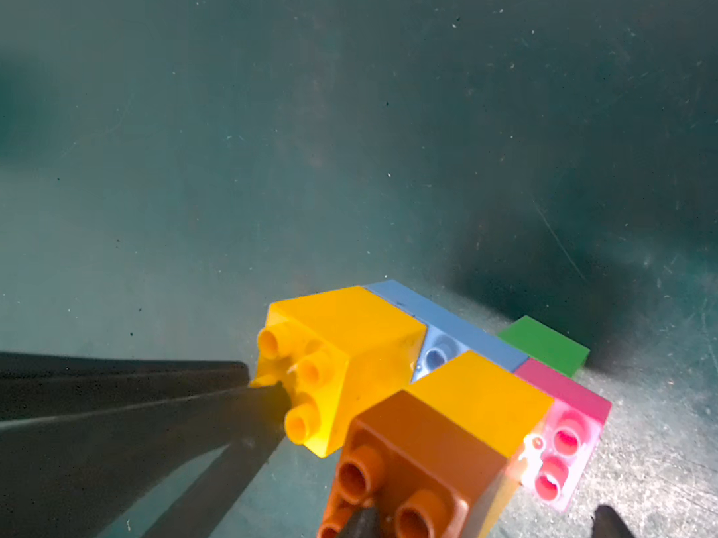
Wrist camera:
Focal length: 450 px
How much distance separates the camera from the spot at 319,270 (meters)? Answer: 0.241 m
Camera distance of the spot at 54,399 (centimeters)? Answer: 12.1 cm
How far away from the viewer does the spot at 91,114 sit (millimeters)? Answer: 344 mm
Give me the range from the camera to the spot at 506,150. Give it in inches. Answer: 6.9 in
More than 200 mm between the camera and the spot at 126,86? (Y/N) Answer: Y
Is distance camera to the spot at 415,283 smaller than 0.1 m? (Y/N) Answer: N
